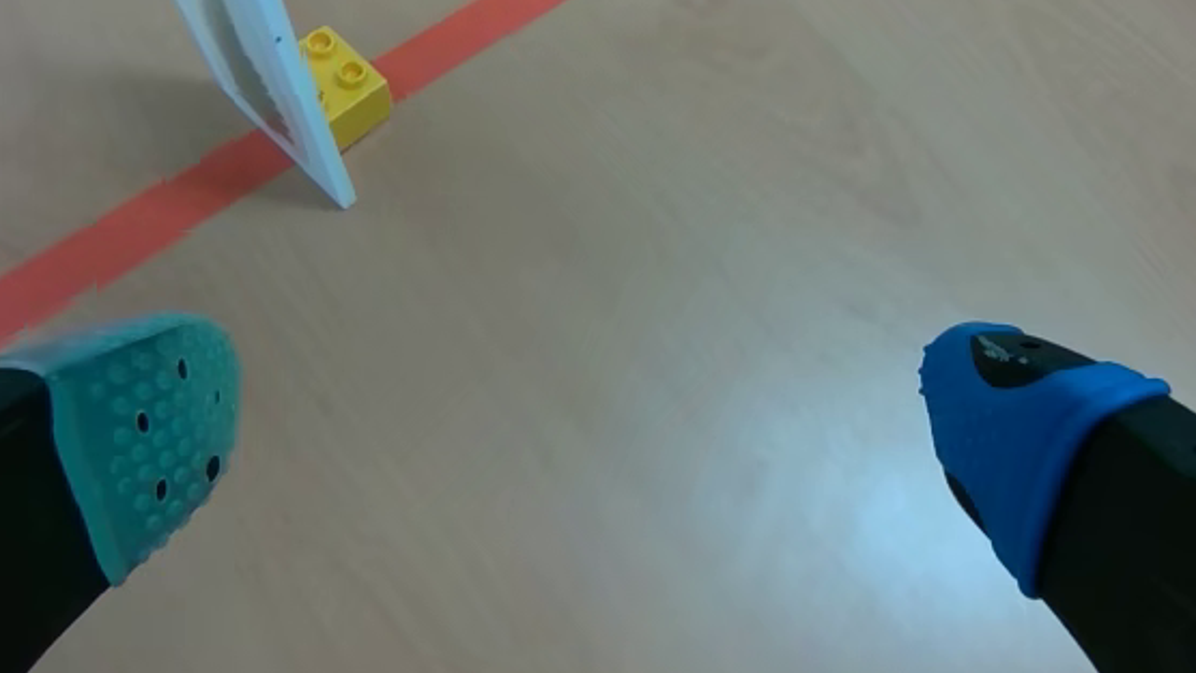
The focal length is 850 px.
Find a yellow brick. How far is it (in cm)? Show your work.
Pixel: (343, 82)
Opposite edges: (328, 26), (368, 133)
Span in the image = sqrt((368 - 328)**2 + (133 - 26)**2) = 114 px
True span ~ 3.7 cm
Depth = focal length * true span / span in the image = 850 * 3.7 / 114 = 27.6 cm
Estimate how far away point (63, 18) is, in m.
0.30
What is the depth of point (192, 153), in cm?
28.8
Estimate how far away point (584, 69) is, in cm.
31.4
